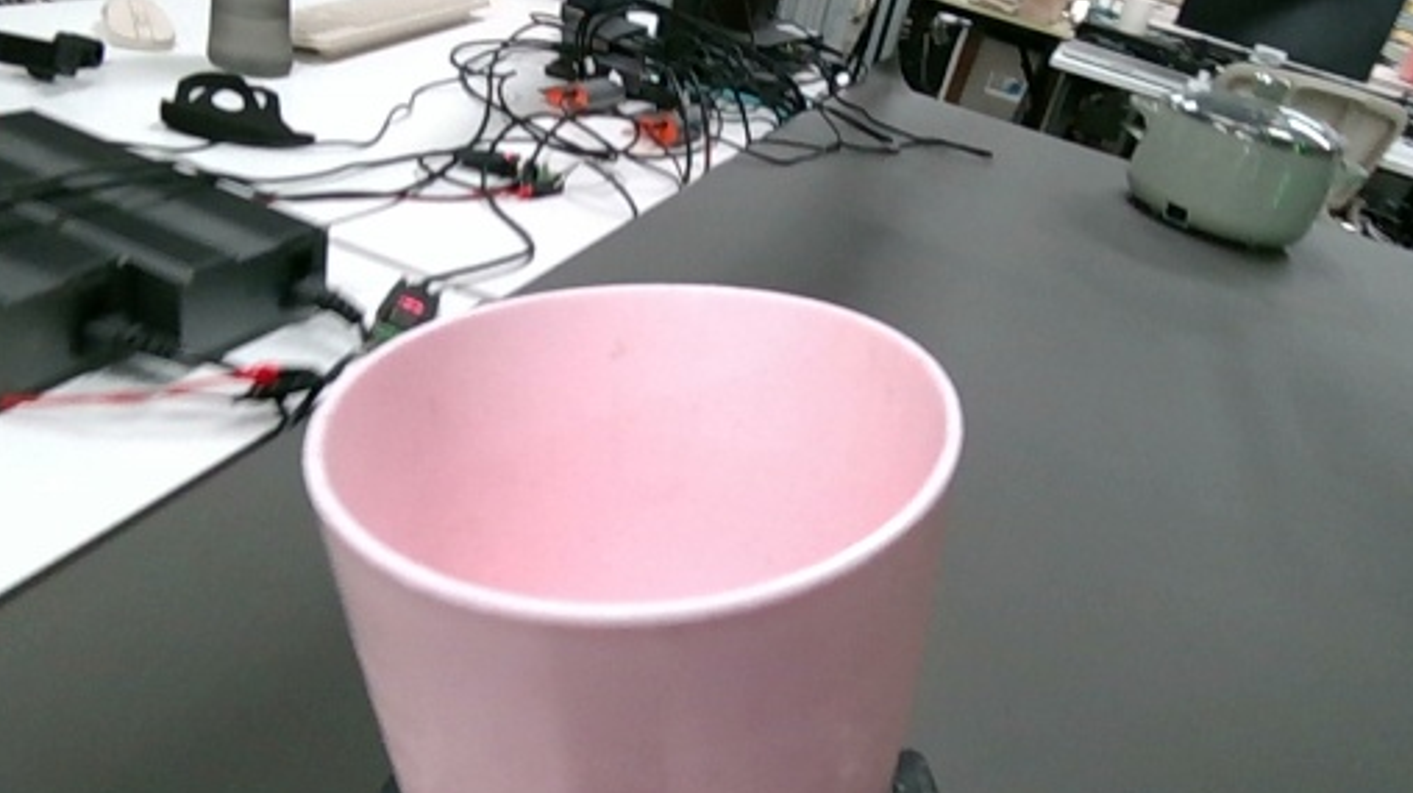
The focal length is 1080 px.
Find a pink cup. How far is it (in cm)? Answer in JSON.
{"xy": [632, 516], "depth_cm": 15.2}
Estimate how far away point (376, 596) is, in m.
0.093
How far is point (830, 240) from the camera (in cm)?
102.4
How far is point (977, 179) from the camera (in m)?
1.349
